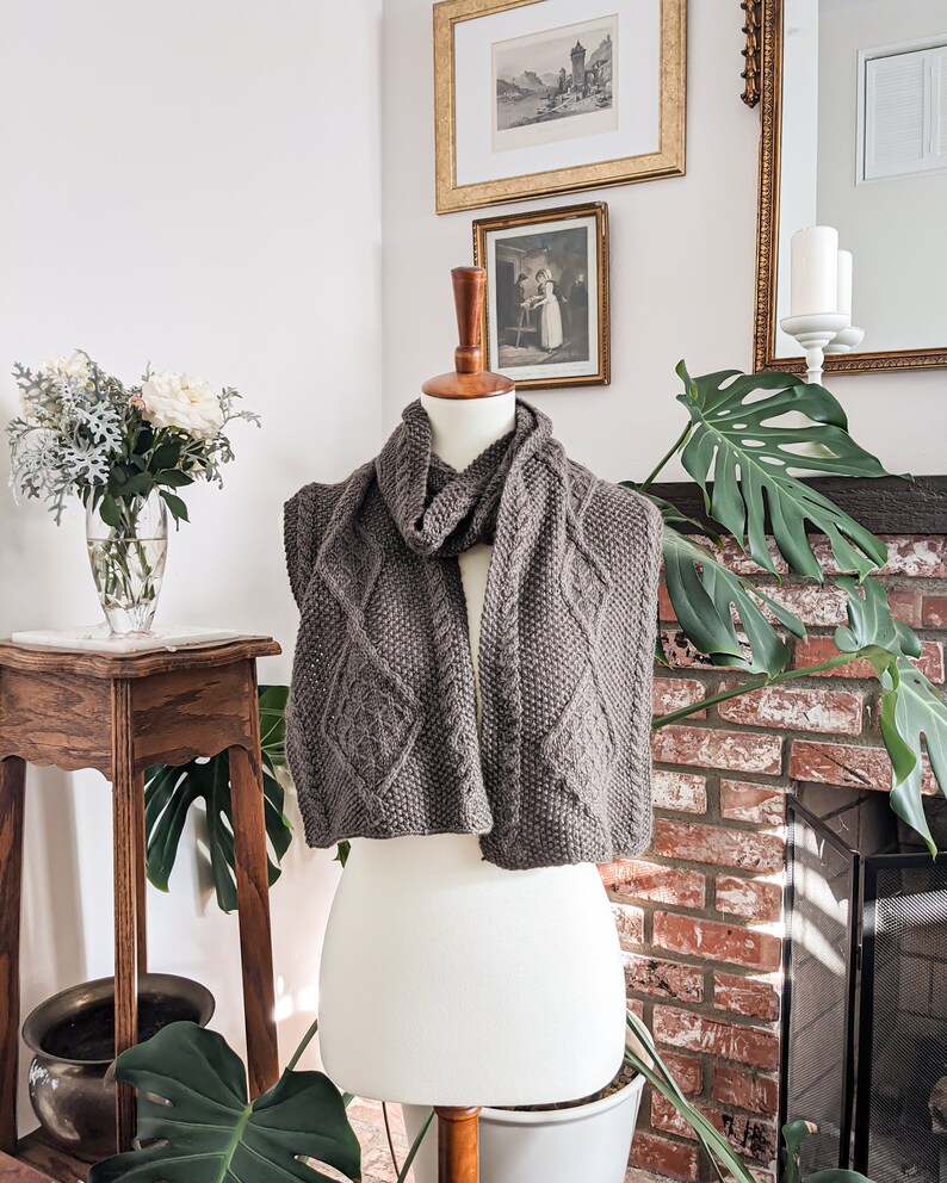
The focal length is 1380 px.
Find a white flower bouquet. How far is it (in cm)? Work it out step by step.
Pixel: (119, 465)
Opposite edges: (86, 353), (148, 627)
Size in the image = √((148 − 86)² + (627 − 353)²) = 281 px
Actual size ≈ 35.4 cm
Distance from the camera = focal length × actual size / size in the image = 1380 × 35.4 / 281 = 173.9 cm
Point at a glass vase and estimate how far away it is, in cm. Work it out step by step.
Pixel: (129, 562)
Opposite edges: (124, 636), (132, 497)
Size in the image = √((132 − 124)² + (636 − 497)²) = 139 px
Actual size ≈ 17.7 cm
Distance from the camera = focal length × actual size / size in the image = 1380 × 17.7 / 139 = 175.7 cm
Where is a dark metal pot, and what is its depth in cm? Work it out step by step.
Pixel: (92, 1054)
Opposite edges: (42, 1126), (161, 973)
Size in the image = √((161 − 42)² + (1126 − 973)²) = 194 px
Actual size ≈ 25.4 cm
Distance from the camera = focal length × actual size / size in the image = 1380 × 25.4 / 194 = 180.7 cm
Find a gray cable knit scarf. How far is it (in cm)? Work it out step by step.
Pixel: (425, 668)
Opposite edges: (418, 403), (511, 868)
Size in the image = √((511 − 418)² + (868 − 403)²) = 474 px
Actual size ≈ 52.7 cm
Distance from the camera = focal length × actual size / size in the image = 1380 × 52.7 / 474 = 153.4 cm
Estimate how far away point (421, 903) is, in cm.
148.8
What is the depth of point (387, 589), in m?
1.55
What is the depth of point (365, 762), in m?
1.51
